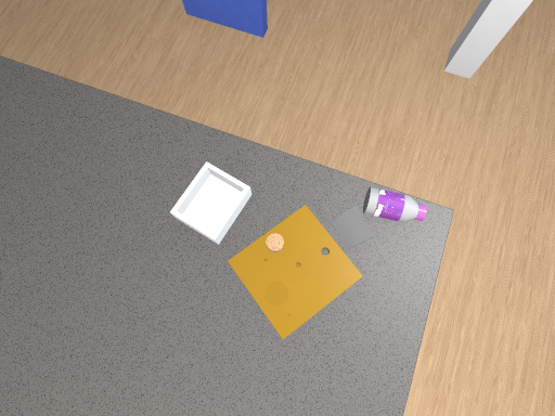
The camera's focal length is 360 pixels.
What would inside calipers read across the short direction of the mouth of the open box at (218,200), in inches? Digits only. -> 3
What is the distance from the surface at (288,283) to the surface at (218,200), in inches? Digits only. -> 8
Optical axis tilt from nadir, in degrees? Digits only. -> 16
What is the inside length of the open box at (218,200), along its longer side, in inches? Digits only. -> 4
